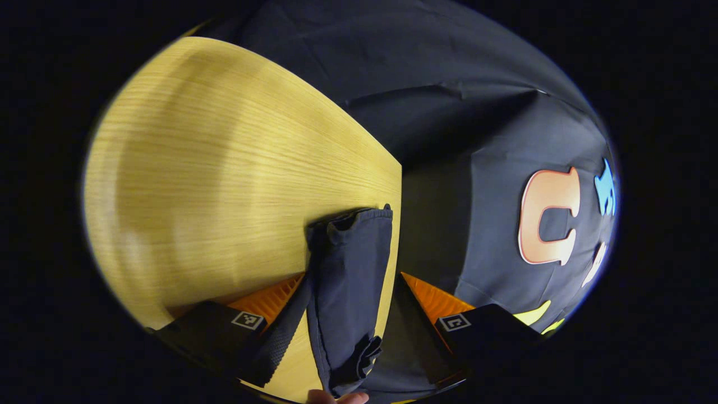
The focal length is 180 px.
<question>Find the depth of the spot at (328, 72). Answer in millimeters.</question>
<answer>Around 342 mm</answer>
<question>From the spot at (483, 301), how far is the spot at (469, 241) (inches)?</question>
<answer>Around 8.0 in</answer>
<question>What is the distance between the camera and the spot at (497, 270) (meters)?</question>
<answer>Around 0.317 m</answer>
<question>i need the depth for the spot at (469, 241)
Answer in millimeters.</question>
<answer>Around 358 mm</answer>
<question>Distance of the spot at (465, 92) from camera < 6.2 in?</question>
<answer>No</answer>
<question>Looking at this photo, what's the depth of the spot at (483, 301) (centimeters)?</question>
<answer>Around 32.2 cm</answer>
